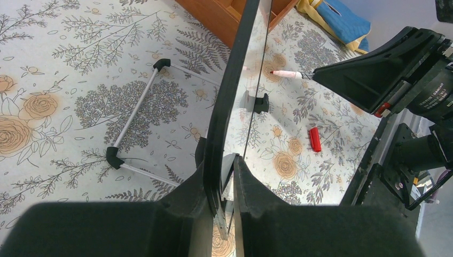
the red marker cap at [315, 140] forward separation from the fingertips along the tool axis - 15cm
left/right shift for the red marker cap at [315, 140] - Right 15cm
